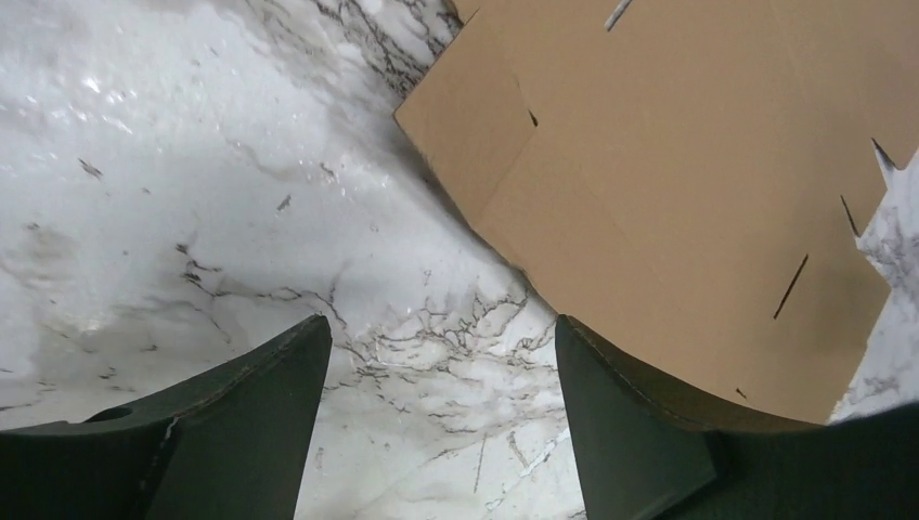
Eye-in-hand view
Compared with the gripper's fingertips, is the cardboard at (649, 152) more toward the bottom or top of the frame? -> Top.
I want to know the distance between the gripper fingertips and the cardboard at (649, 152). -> Around 17.1 cm.
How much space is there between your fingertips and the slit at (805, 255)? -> Around 34.6 cm.
